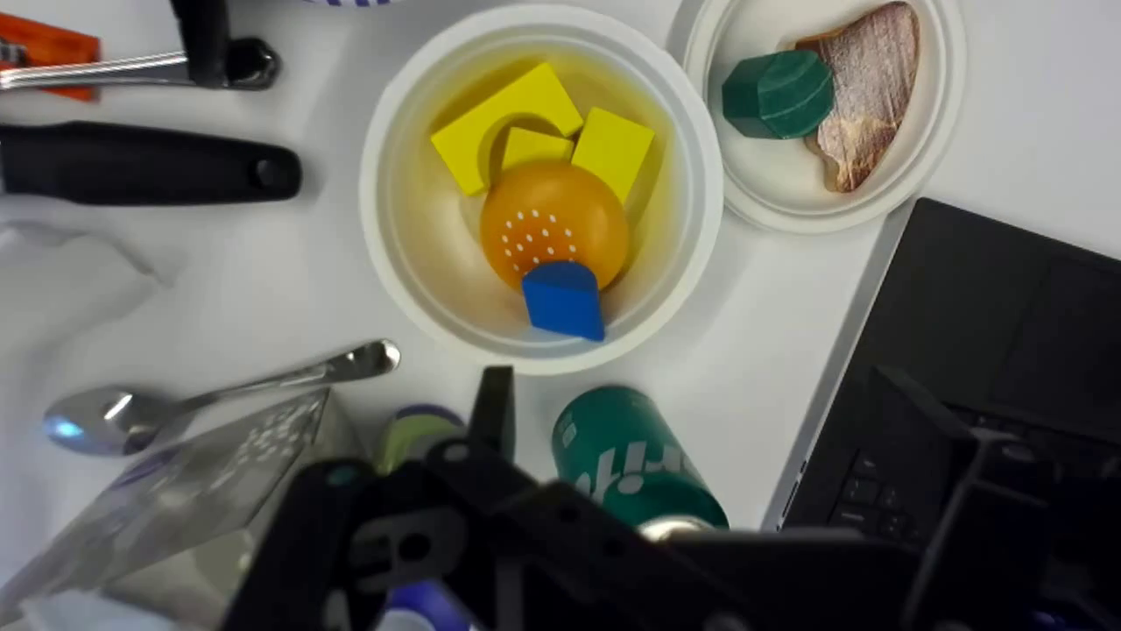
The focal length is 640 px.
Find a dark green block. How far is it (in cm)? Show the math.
Pixel: (777, 95)
Endpoints: (722, 94), (834, 94)
Size in pixels = 834 - 722 = 112 px
Physical size ≈ 5.1 cm
Depth = focal length × physical size / size in pixels = 640 × 5.1 / 112 = 29.1 cm
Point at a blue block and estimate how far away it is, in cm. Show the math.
Pixel: (565, 301)
Endpoints: (555, 262), (568, 336)
Size in pixels = √((568 - 555)² + (336 - 262)²) = 75 px
Physical size ≈ 3.4 cm
Depth = focal length × physical size / size in pixels = 640 × 3.4 / 75 = 29.0 cm
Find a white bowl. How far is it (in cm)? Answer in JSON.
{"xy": [406, 218], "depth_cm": 27.6}
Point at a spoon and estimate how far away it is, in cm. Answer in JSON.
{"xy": [219, 393], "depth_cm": 33.1}
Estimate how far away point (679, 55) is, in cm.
31.7
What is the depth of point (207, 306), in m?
0.32
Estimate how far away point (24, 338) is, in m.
0.29
